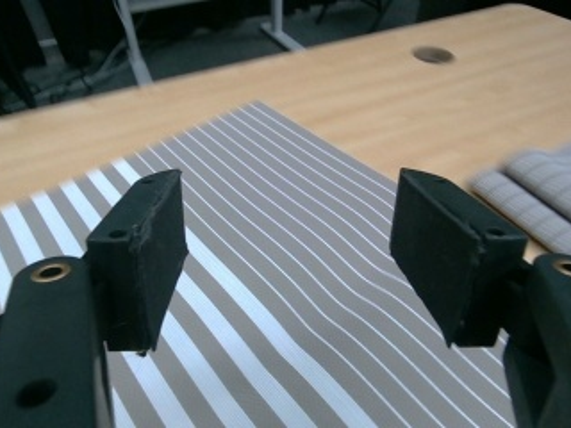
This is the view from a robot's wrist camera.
- Based on this photo, what's the distance between point column 473, row 407 and point column 459, row 115 in inches?
- Just about 11.9 in.
- quick check: point column 525, row 56 or point column 355, row 364 closer to cam?
- Point column 355, row 364, it seems.
- I'd like the distance from the camera to point column 263, row 259. Answer in inches.
- Somewhere near 10.7 in.
- What distance separates point column 473, row 407 from the camera in inches?
- That's 8.2 in.
